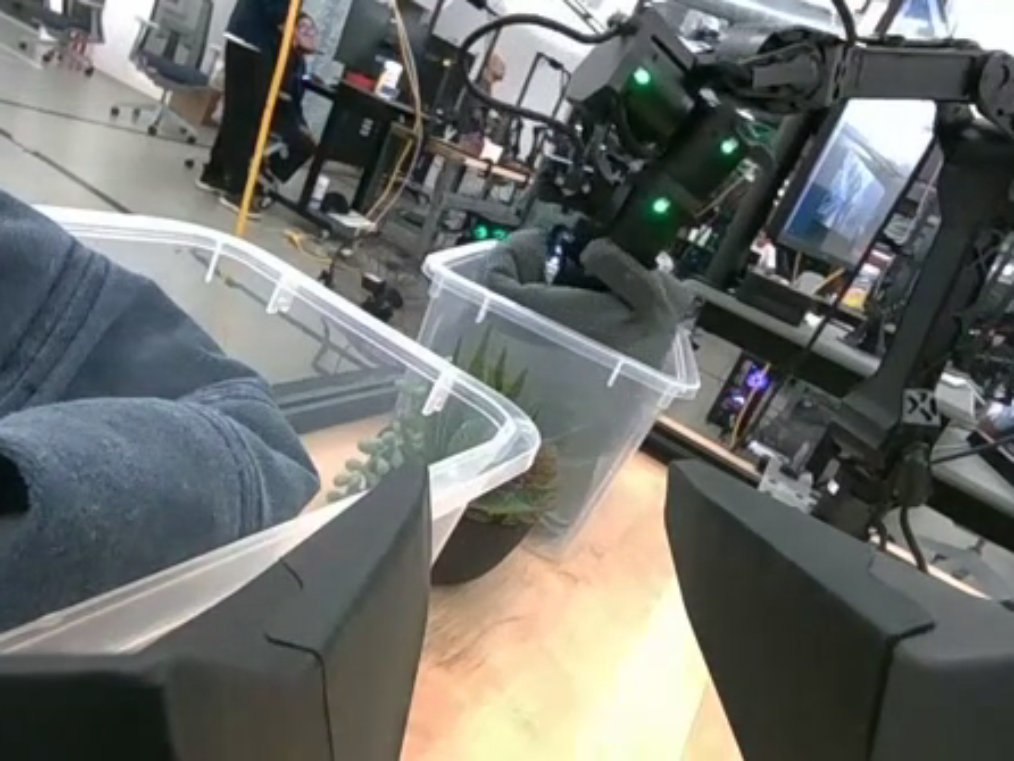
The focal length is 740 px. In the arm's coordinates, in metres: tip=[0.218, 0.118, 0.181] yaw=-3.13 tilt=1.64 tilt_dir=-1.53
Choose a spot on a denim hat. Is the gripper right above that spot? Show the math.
Denim hat: at (14, 441)
Where the gripper would land: (430, 714)
Error right in the picture ≈ -0.075 m
Error up in the picture ≈ 0.000 m
Picture right, in the arm's axes = (cos(yaw), sin(yaw)) = (cos(-3.13), sin(-3.13)) = (-1.000, -0.012)
Picture up, in the arm's axes = (-sin(yaw), cos(yaw)) = (0.012, -1.000)
Move = error right × picture right + error up × picture up = -0.075 × (-1.000, -0.012) + 0.000 × (0.012, -1.000) = (0.075, 0.001) m
Goal = tip + move = (0.218, 0.118) + (0.075, 0.001) = (0.293, 0.119) m
Distance to move = √(0.075² + 0.001²) = 0.075 m
Lined up (within 0.02 m)? 0.075 ≥ 0.02, so no
